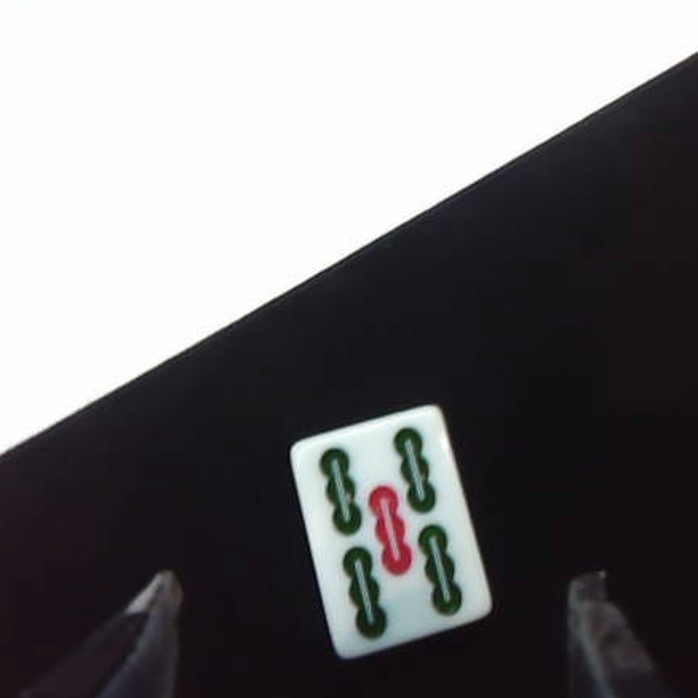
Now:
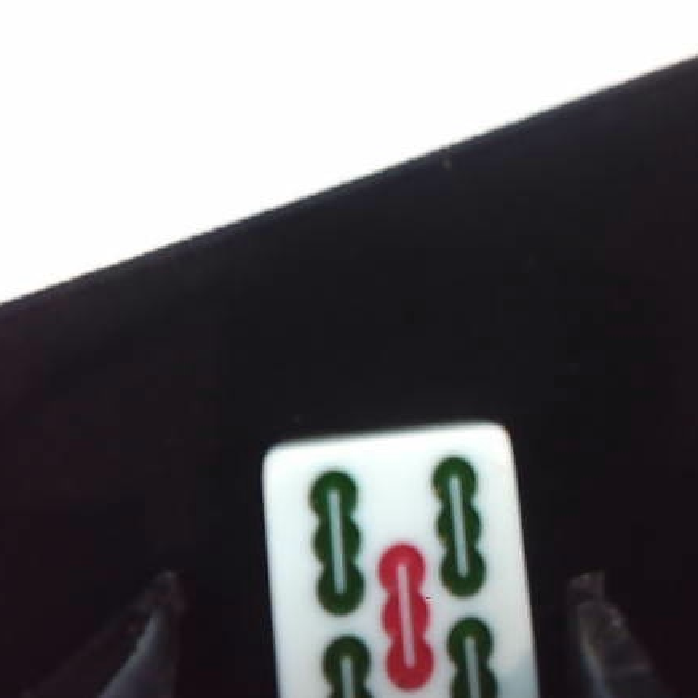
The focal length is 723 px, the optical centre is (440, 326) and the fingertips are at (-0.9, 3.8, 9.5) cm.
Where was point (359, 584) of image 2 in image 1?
[358, 514]
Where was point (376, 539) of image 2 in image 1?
[364, 485]
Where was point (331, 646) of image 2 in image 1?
[346, 553]
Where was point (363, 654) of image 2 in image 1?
[367, 556]
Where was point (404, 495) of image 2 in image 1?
[378, 456]
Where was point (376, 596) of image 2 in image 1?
[369, 520]
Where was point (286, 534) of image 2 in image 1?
[309, 490]
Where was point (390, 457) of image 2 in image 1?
[366, 435]
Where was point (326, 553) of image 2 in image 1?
[335, 498]
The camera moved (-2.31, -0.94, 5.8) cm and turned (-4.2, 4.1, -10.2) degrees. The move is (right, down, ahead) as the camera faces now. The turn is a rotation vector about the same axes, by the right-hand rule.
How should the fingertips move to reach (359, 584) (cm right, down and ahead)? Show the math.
Match in image 1: (358, 514)
Lens distortion: small
With the camera's turn undone = (358, 514) rotated by (4.2, -4.1, 10.2) degrees = (280, 439)
Disparity in y = 439 - 584 = -145 px
Pixels from centre = 439 - 326 = 113 px
Depth = (focal length * move down - pixels from centre * move ahead) / disparity = (723 * (-0.94) - 113 * 5.8) / (-145) = (-679.62 - 655.4) / (-145) = -1335.02 / (-145) = 9.2 cm
Right of the camera = (x - centre x) * depth / focal length = (359 - 440) * 9.2 / 723 = -1.0 cm
Down from the camera = (y - centre y) * depth / focal length = (584 - 326) * 9.2 / 723 = 3.3 cm
Offset = (right, down, depth) - fingertips = (-1.0, 3.3, 9.2) - (-0.9, 3.8, 9.5) = (-0.1, -0.5, -0.3) cm
Is that point where the fingertips would close? yes
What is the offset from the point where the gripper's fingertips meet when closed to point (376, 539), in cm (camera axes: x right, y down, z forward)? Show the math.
Match in image 1: (364, 485)
Lens distortion: small
With the camera's turn undone = (364, 485) rotated by (4.2, -4.1, 10.2) degrees = (290, 412)
Disparity in y = 412 - 539 = -127 px
Pixels from centre = 412 - 326 = 86 px
Depth = (focal length * move down - pixels from centre * move ahead) / disparity = (723 * (-0.94) - 86 * 5.8) / (-127) = (-679.62 - 498.8) / (-127) = -1178.42 / (-127) = 9.3 cm
Right of the camera = (x - centre x) * depth / focal length = (376 - 440) * 9.3 / 723 = -0.8 cm
Down from the camera = (y - centre y) * depth / focal length = (539 - 326) * 9.3 / 723 = 2.7 cm
Offset = (right, down, depth) - fingertips = (-0.8, 2.7, 9.3) - (-0.9, 3.8, 9.5) = (0.1, -1.1, -0.2) cm
Is that point where the fingertips would close? maybe
